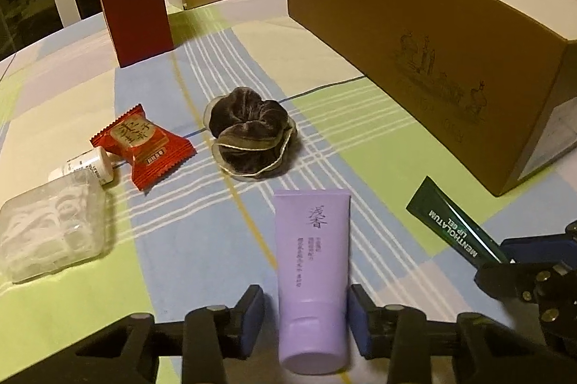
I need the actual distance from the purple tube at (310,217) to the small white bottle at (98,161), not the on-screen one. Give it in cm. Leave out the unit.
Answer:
15.2
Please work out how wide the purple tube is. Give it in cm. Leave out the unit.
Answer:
3.1
